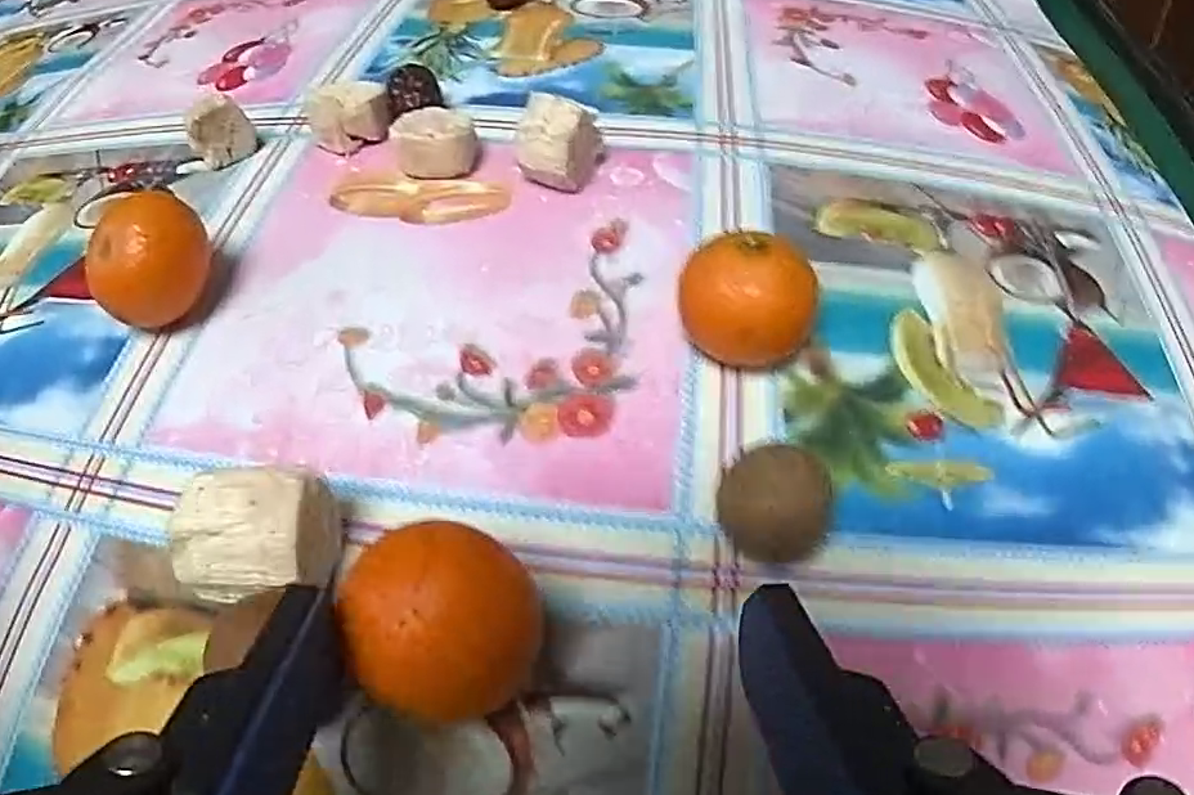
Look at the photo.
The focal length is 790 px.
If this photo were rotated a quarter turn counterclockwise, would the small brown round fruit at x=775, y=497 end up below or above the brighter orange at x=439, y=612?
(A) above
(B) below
A
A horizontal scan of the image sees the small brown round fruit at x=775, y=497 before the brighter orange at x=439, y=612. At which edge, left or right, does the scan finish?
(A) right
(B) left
B
